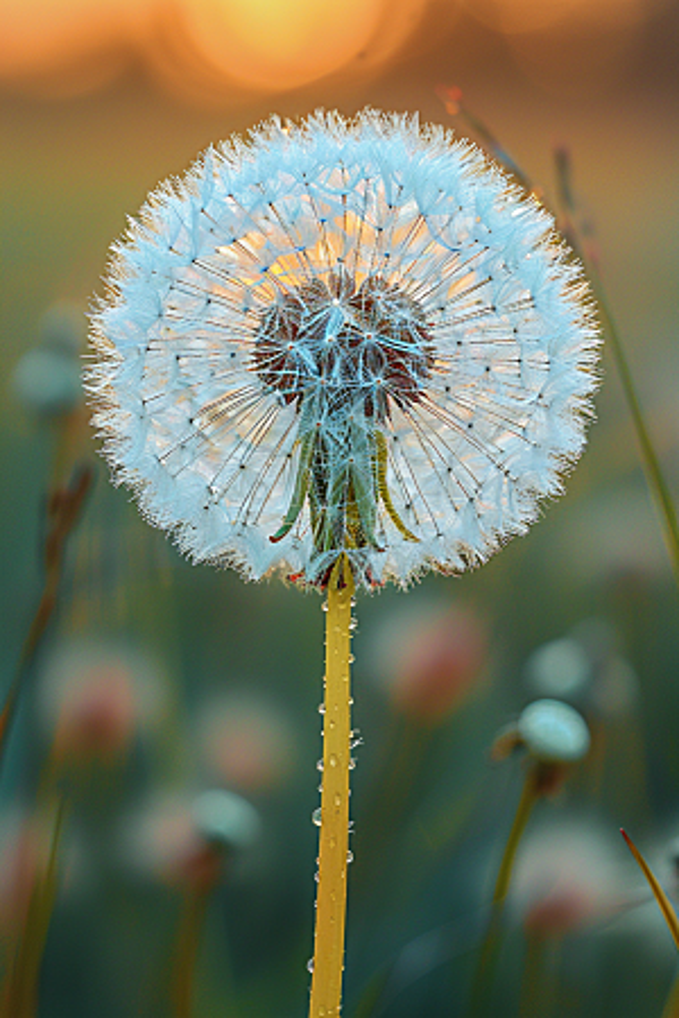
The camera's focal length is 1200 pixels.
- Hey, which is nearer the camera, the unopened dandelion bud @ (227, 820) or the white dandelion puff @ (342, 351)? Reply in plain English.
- The white dandelion puff, I think.
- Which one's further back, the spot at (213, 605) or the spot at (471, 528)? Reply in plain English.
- Farther: the spot at (213, 605)
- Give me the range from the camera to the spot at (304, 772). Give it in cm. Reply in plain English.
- The camera is 18.5 cm from the spot at (304, 772).
